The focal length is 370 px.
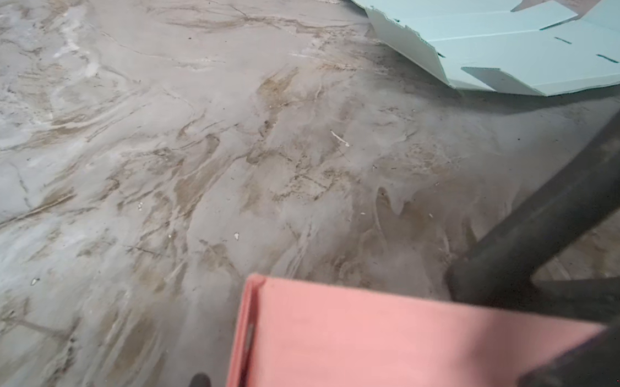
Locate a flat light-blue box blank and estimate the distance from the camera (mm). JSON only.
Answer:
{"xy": [512, 39], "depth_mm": 423}

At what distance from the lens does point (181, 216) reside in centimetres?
20.1

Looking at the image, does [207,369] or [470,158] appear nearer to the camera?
[207,369]

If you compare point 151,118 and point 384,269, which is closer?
point 384,269

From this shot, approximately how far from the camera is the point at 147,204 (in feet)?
0.662

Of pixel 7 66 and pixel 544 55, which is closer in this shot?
pixel 7 66

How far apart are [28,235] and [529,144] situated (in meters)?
0.332

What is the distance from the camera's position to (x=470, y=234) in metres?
0.234

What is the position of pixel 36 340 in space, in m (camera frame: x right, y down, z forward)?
(-0.119, 0.061, 0.142)

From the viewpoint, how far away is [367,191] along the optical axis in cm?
24.2

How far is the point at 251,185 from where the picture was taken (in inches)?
8.94

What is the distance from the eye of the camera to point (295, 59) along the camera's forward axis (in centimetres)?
34.0

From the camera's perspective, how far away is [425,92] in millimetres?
332

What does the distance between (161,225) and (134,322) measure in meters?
0.053

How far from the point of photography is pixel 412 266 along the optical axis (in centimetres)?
21.1

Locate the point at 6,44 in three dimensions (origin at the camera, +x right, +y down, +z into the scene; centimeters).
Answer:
(-27.4, -12.7, 28.4)

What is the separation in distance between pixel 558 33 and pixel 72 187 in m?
0.480

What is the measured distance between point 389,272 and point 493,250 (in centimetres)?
12.3
